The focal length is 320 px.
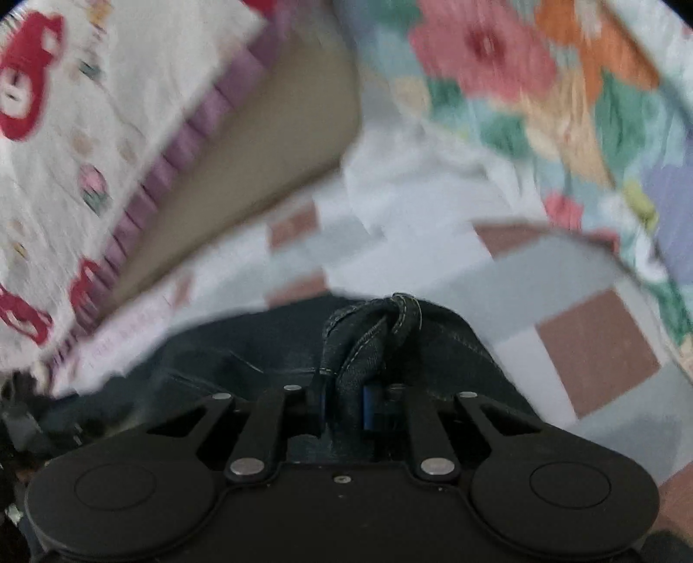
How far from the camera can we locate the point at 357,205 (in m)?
0.324

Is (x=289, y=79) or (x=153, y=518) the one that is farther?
(x=289, y=79)

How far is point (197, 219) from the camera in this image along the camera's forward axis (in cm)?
44.0

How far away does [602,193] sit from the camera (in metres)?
0.168

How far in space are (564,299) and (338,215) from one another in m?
0.234

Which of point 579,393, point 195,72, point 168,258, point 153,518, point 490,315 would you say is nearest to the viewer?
point 153,518

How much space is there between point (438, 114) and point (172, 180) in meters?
0.341

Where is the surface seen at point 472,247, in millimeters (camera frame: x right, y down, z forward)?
(98, -39, 228)

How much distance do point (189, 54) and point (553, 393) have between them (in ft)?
1.453

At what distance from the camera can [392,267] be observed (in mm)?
255

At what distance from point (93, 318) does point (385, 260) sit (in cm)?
63.6

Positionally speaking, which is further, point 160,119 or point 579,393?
point 160,119

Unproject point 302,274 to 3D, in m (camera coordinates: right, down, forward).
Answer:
(-0.037, -0.023, 0.304)

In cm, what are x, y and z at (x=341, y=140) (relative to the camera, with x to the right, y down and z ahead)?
(-0.1, -20.6, 38.7)

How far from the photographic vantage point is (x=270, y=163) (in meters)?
0.397

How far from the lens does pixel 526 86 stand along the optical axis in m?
0.236

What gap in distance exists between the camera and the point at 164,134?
0.318 meters

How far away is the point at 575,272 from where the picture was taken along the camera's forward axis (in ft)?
0.569

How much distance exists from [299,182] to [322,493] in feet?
1.392

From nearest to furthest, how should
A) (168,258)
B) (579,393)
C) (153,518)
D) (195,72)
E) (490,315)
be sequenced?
(153,518), (579,393), (490,315), (195,72), (168,258)

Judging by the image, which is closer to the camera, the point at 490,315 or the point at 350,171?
the point at 490,315

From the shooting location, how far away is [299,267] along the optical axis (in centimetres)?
31.2

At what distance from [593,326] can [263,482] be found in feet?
0.632
